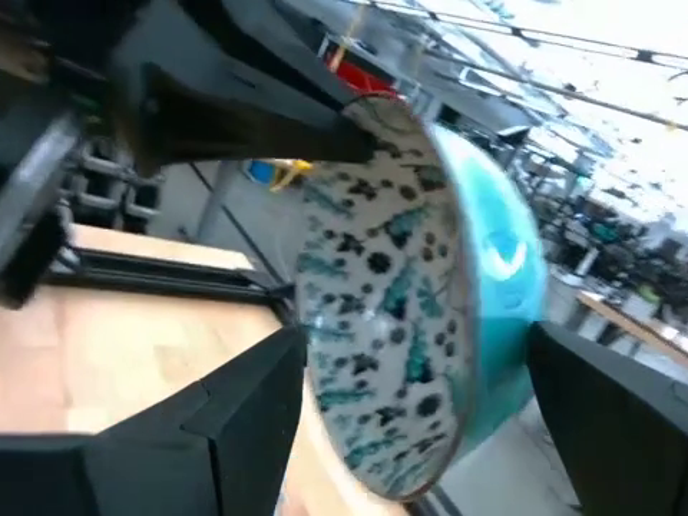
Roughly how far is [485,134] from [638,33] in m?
1.901

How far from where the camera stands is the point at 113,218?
2.290 m

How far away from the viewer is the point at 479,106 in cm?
534.6

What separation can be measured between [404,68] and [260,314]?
5.401 meters

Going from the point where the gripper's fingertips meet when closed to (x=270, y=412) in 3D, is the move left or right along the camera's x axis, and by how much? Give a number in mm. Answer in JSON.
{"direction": "left", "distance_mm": 29}

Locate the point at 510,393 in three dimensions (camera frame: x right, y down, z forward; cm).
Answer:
(4.1, 3.3, 10.9)

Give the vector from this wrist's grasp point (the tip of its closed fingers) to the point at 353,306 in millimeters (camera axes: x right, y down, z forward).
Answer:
(-12, 1, 84)

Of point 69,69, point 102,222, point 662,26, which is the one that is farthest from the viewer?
point 662,26

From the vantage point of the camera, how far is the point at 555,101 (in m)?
4.953

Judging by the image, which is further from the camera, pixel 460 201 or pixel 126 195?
pixel 126 195

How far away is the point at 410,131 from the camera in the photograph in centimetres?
14.4

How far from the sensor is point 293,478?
1.520 feet

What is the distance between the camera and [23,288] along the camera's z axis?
0.434 feet

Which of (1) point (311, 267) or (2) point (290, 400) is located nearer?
(2) point (290, 400)

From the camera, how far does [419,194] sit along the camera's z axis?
0.166 metres

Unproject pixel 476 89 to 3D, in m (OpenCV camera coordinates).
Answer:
(1.558, -1.971, 5.307)

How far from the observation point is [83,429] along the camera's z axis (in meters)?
0.419

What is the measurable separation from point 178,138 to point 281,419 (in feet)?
0.371

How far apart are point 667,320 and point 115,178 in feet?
9.812

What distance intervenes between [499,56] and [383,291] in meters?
5.736

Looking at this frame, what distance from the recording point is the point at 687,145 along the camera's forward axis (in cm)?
404.2

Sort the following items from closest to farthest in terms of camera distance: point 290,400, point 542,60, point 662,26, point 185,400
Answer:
point 185,400
point 290,400
point 662,26
point 542,60

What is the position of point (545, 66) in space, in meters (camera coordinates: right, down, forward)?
(2.224, -2.110, 4.940)

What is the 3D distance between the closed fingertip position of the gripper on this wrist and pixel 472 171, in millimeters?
43

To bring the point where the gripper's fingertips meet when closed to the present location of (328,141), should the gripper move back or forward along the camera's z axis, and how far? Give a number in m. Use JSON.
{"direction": "forward", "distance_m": 0.050}

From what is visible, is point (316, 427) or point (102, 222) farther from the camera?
point (102, 222)

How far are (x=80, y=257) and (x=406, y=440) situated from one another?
61.8cm
